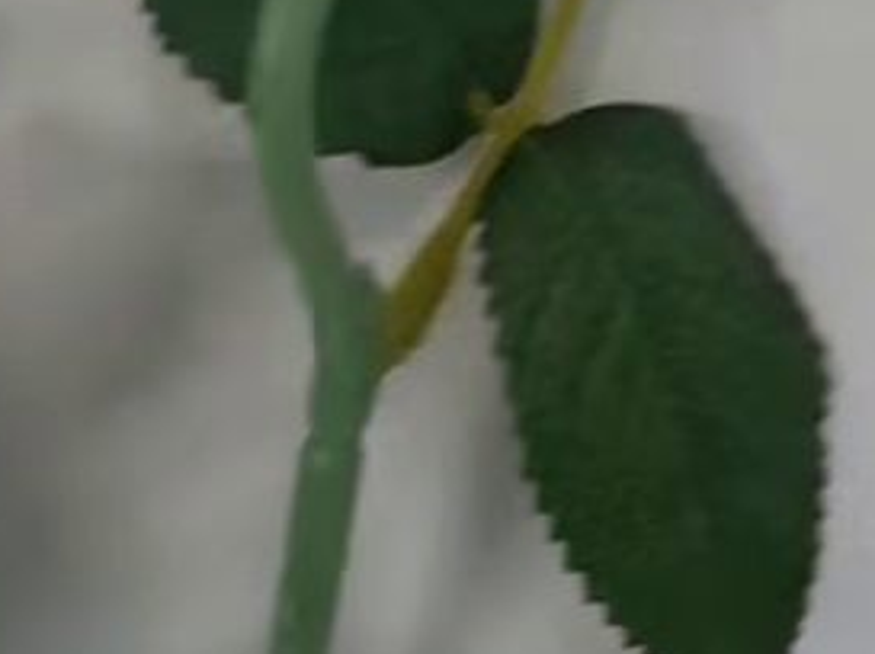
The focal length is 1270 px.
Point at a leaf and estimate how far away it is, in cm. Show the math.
Position in the image: (668, 405)
Opposite edges: (523, 450), (826, 380)
Apparent size = √((826 - 523)² + (450 - 380)²) = 311 px
Actual size ≈ 2.9 cm
Depth = focal length · actual size / apparent size = 1270 · 2.9 / 311 = 11.8 cm
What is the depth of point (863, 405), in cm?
11.5
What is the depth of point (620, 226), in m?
0.111
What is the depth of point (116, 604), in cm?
13.3
